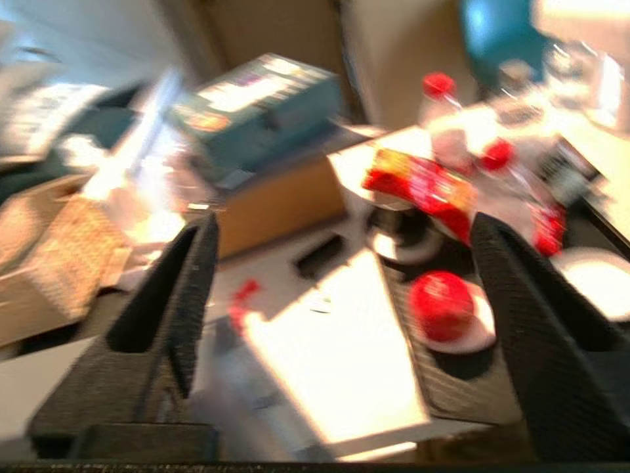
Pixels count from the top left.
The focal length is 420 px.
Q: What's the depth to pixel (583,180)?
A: 58.7 centimeters
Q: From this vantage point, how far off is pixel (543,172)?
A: 58.2 centimeters
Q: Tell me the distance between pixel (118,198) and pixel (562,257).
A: 76.4 centimeters
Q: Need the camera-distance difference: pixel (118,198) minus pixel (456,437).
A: 36.9 centimeters
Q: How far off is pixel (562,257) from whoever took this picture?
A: 53.4 centimeters
